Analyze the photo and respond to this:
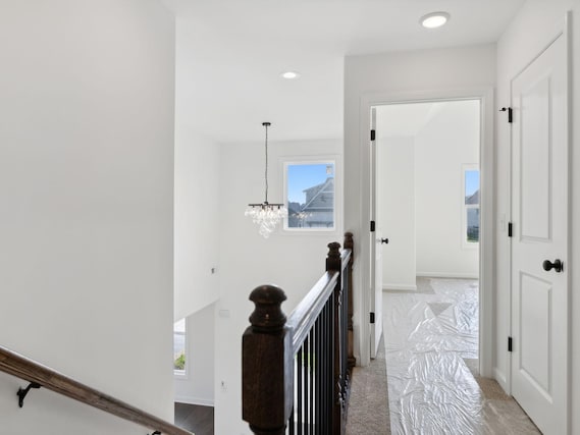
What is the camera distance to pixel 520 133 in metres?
2.34

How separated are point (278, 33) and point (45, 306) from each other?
2.22 meters

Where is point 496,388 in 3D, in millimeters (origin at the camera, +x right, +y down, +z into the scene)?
(1367, 1133, 2526)

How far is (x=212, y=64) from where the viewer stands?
3.17 metres

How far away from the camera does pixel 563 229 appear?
1.83 metres

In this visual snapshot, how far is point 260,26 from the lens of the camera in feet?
8.35

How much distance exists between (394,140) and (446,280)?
282 centimetres

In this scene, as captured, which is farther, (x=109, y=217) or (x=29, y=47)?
(x=109, y=217)

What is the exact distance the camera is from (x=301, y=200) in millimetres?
6647

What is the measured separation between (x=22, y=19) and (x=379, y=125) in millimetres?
4588

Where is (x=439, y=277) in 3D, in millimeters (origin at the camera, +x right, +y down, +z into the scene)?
(2892, 1163, 7344)

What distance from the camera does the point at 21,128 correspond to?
4.54 feet

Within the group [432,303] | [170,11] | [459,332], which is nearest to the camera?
[170,11]

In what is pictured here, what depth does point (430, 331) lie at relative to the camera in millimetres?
3788

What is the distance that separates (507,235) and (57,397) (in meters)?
2.70

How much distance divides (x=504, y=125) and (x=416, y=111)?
2.21m

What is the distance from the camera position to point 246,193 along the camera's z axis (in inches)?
263

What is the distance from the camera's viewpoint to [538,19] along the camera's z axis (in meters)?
2.11

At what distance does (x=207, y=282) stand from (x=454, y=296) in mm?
3823

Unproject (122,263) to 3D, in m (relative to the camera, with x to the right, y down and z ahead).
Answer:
(-0.89, 0.24, 1.96)

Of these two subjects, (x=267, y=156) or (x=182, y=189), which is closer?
(x=182, y=189)

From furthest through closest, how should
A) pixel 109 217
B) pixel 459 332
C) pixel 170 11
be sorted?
1. pixel 459 332
2. pixel 170 11
3. pixel 109 217

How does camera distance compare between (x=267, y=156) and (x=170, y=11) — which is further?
(x=267, y=156)
